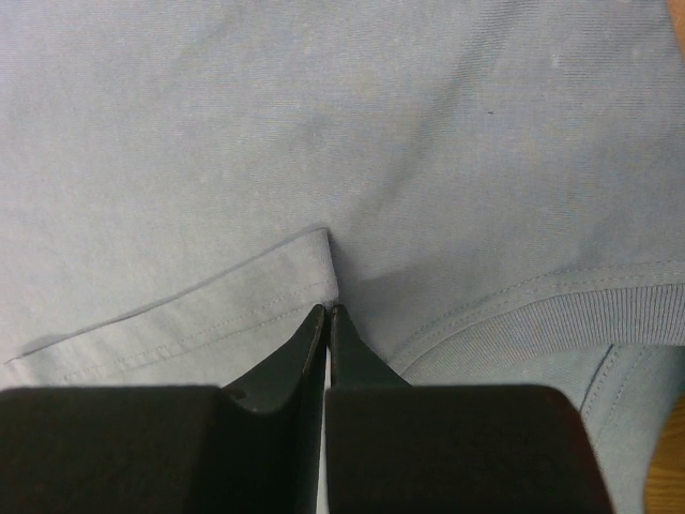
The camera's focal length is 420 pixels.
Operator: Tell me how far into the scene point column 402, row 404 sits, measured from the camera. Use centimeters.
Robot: Roughly 3.4 cm.
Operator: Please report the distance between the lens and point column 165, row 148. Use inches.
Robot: Around 6.1 in.
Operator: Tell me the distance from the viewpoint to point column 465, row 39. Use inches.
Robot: Estimated at 4.8 in.
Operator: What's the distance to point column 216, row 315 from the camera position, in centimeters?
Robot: I'd say 17.4 cm.
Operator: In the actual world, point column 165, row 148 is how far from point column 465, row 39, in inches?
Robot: Straight line: 4.3 in.
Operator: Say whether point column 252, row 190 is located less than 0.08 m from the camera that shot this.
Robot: no
